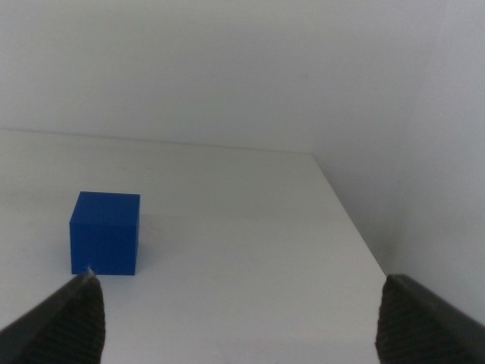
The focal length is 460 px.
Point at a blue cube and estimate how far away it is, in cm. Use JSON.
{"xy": [105, 235], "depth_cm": 36.4}
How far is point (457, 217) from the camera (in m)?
0.538
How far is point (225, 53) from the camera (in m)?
0.600
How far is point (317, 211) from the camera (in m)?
0.528
